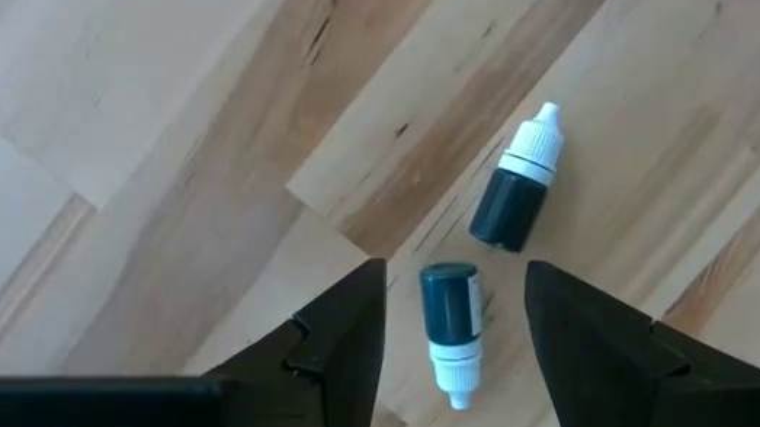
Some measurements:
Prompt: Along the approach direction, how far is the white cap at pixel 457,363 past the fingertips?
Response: 31 mm

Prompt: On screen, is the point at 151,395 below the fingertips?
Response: yes

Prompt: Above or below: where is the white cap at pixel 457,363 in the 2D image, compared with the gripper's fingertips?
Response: below

